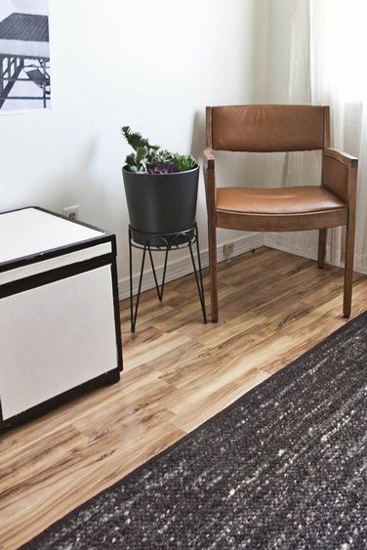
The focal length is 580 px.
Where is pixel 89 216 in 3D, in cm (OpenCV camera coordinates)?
(-40, -27, 255)

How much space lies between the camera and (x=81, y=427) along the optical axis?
76.3 inches

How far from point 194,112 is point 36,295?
1.41 m

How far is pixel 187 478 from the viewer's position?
171 centimetres

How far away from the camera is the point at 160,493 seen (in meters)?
1.66

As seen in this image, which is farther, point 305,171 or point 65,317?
point 305,171

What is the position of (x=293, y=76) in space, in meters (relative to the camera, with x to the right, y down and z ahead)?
(0.59, -1.07, 2.94)

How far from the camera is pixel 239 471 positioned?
1.72 meters

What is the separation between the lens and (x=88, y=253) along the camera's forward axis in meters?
1.93

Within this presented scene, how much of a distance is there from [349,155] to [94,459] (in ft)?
5.47

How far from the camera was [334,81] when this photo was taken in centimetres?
275

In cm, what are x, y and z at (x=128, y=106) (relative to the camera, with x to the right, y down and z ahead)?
(-25, -76, 253)

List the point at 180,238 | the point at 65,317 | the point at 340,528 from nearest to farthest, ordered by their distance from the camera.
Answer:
the point at 340,528
the point at 65,317
the point at 180,238

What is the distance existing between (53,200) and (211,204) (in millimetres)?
648

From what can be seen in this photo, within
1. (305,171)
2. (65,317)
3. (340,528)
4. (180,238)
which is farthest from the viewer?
(305,171)

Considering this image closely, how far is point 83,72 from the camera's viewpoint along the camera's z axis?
2.32 metres

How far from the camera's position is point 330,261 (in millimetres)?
3114

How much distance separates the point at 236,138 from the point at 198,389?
130 centimetres

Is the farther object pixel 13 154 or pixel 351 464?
pixel 13 154

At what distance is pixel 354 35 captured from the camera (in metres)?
2.59

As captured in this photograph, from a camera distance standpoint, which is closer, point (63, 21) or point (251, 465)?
point (251, 465)

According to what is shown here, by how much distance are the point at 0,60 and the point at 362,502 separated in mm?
1844

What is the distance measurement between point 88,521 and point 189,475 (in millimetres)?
290
